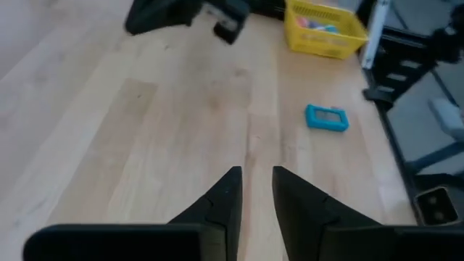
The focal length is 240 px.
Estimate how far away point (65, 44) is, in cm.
35.6
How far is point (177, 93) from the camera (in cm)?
34.5
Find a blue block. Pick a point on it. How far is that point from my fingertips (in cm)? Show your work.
Where the fingertips would meet: pixel (255, 174), depth ≈ 11.0 cm
Blue block: pixel (337, 126), depth ≈ 35.3 cm
Forward = object depth - fingertip depth = 35.3 - 11.0 = 24.3 cm
Right of the fingertips ≈ 14.6 cm
Down from the fingertips ≈ -2.9 cm
Distance = √(forward² + right² + down²) = √(24.3² + 14.6² + (-2.9)²) = 28.5 cm
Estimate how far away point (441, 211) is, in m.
0.279
